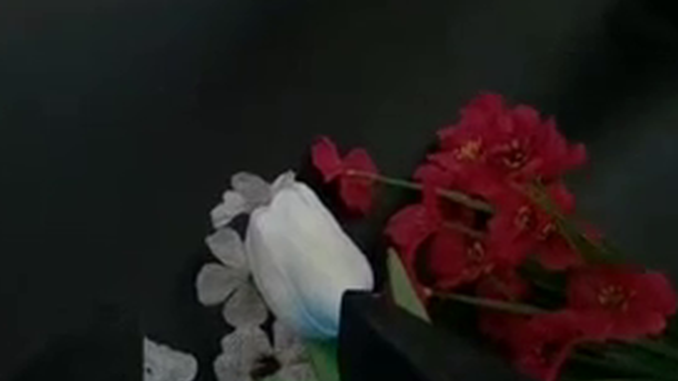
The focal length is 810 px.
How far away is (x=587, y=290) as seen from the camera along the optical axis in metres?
0.35

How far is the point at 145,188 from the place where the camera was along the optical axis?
1.042ft

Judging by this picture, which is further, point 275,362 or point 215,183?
point 215,183

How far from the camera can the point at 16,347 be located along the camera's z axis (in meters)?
0.26

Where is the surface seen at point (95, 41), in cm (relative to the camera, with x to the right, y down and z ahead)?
(-10.9, -6.7, 35.0)

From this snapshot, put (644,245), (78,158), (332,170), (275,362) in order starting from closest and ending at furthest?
(275,362) < (78,158) < (332,170) < (644,245)

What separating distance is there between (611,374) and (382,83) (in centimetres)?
16.3

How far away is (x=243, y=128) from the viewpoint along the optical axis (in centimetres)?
35.5

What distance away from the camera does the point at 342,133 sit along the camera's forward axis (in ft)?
1.24

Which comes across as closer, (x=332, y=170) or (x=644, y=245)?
(x=332, y=170)

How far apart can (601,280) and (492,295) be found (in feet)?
0.15

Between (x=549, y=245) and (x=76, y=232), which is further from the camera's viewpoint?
(x=549, y=245)

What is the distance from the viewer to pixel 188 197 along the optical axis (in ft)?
1.06

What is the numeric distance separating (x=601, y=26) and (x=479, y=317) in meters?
0.24

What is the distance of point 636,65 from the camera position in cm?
49.2

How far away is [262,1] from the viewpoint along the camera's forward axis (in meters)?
0.41

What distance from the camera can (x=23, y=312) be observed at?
268mm

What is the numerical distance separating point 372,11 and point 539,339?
0.19m

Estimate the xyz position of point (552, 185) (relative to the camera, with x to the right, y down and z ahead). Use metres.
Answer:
(0.091, -0.002, 0.382)

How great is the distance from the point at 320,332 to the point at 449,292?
0.344 ft

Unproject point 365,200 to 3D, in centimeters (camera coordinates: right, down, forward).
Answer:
(1.0, 0.4, 35.5)

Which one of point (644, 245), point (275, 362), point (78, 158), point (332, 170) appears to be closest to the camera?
point (275, 362)

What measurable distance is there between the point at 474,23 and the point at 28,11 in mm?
239
